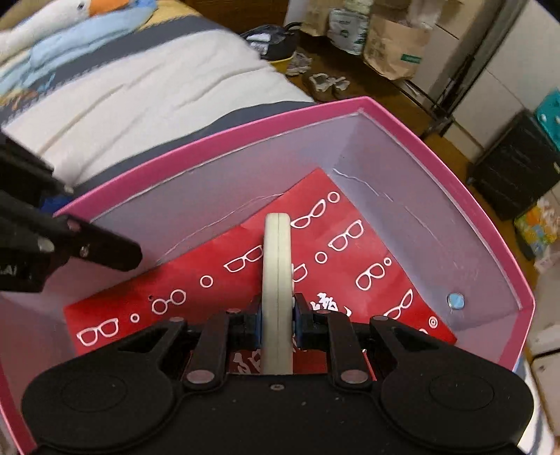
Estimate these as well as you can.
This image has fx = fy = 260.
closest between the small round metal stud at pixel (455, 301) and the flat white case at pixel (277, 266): The flat white case
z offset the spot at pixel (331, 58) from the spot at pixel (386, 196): 1059 millimeters
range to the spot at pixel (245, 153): 154 millimeters
